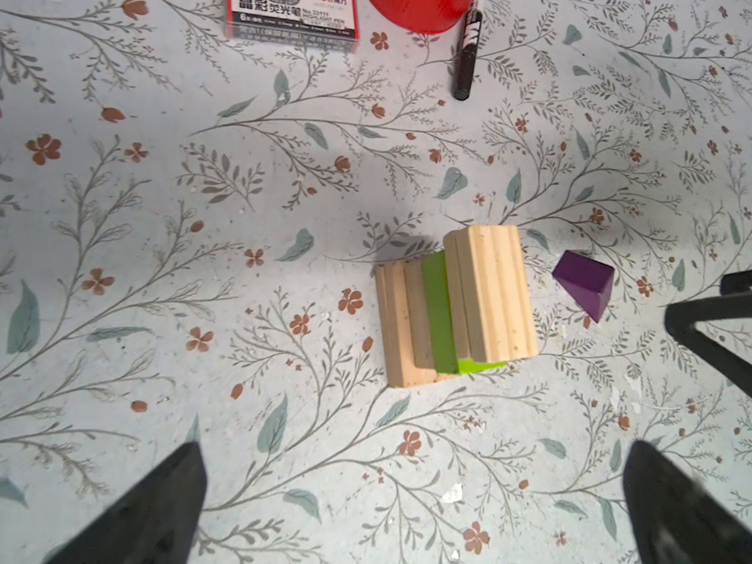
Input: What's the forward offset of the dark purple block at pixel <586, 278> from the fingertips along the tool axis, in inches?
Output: 9.0
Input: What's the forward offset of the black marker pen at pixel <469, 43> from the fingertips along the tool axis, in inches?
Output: 13.1
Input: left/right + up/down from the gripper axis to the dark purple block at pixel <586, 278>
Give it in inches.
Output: right by 5.7, then down by 4.1
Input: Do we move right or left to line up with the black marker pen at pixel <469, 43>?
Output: right
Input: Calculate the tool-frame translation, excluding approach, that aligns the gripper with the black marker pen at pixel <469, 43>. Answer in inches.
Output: right by 2.1, then up by 2.2
